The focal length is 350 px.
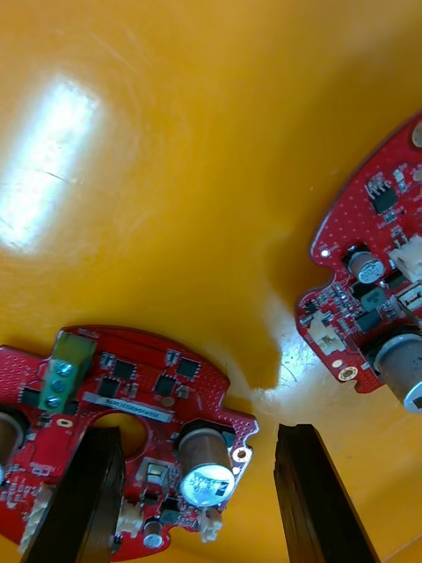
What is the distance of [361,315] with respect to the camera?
0.301 feet

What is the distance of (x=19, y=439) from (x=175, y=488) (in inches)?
2.12

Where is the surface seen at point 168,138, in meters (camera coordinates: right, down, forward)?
(-0.008, -0.032, 0.081)

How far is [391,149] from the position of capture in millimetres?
70

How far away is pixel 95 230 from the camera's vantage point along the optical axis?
89 millimetres

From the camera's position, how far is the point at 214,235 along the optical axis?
0.092 m

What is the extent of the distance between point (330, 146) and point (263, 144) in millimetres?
17

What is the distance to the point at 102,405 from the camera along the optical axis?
0.348 feet

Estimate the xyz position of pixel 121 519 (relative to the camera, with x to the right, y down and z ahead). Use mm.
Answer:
(-26, 80, 110)

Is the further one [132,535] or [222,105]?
[132,535]

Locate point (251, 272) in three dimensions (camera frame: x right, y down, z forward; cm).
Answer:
(1.3, 0.0, 9.7)

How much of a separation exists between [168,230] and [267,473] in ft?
0.341

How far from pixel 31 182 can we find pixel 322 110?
2.82 inches

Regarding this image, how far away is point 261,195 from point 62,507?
0.089 m

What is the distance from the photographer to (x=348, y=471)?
0.442ft

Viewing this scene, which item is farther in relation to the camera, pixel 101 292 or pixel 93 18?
pixel 101 292

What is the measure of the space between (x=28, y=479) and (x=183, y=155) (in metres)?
0.111

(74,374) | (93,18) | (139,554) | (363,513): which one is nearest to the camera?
(93,18)

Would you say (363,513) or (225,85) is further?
(363,513)

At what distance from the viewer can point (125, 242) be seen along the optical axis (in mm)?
91

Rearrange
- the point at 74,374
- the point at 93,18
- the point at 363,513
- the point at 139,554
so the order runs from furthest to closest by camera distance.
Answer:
the point at 363,513, the point at 139,554, the point at 74,374, the point at 93,18

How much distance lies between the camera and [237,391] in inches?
4.50

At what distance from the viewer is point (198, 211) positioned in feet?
0.291
